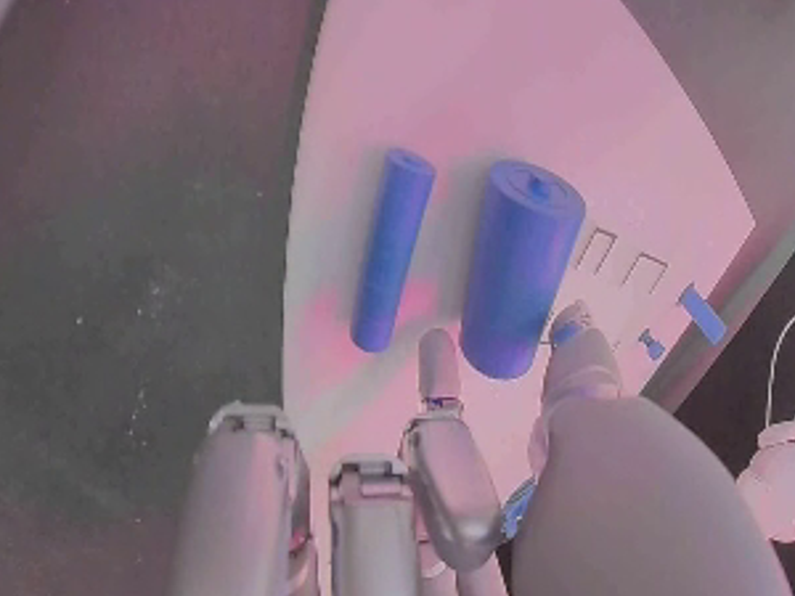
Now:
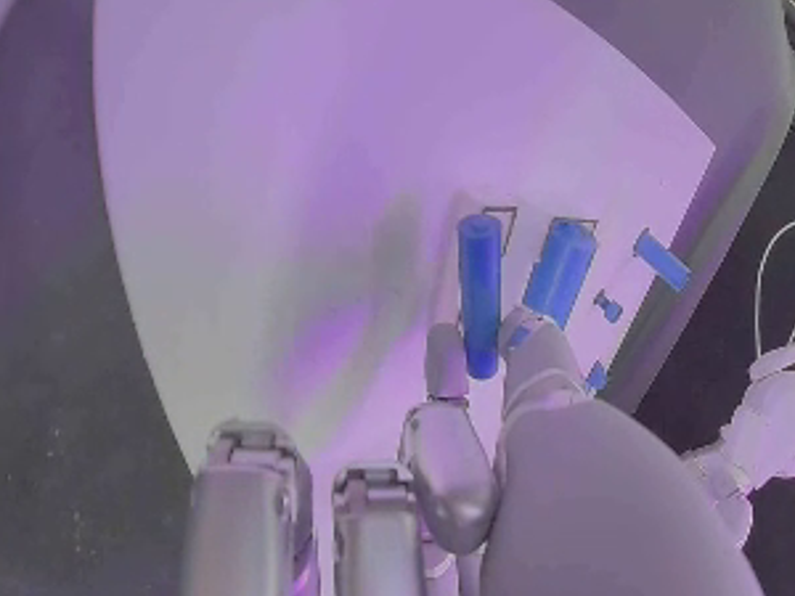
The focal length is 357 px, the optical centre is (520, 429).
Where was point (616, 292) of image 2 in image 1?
[659, 333]
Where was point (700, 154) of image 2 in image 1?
[742, 223]
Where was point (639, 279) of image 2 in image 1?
[678, 324]
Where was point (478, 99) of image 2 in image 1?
[606, 125]
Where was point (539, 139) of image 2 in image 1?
[637, 174]
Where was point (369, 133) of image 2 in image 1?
[529, 119]
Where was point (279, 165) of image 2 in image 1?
[459, 111]
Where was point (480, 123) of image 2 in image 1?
[603, 145]
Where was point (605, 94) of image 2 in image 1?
[689, 152]
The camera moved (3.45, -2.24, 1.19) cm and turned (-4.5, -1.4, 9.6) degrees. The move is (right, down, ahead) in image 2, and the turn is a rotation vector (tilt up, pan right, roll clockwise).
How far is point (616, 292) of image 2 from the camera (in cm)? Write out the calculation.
Match in image 1: (659, 333)
Lens distortion: too large to triangulate
Estimated depth ≈ 28.5 cm
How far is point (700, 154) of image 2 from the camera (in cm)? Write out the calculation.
Match in image 1: (742, 223)
Lens distortion: too large to triangulate
Estimated depth ≈ 25.1 cm
